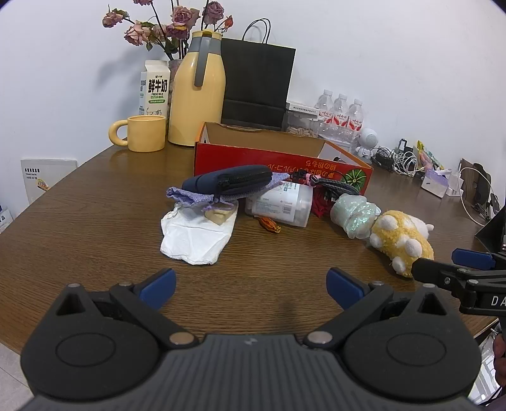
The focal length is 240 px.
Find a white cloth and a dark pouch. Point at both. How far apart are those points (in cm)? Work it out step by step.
White cloth: at (194, 240), depth ≈ 23.8 cm
Dark pouch: at (243, 179), depth ≈ 24.5 cm
Difference in the image plane ≈ 8.1 cm
Depth difference = 24.5 − 23.8 = 0.7 cm
Total distance = √(difference in the image plane² + depth difference²) = √(8.1² + 0.7²) = 8.1 cm
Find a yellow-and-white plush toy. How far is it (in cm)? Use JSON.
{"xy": [399, 234], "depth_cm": 24.9}
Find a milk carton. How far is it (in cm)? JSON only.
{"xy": [155, 74], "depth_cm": 54.5}
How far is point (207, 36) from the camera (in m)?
0.459
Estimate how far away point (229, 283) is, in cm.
20.8
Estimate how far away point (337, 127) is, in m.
0.775
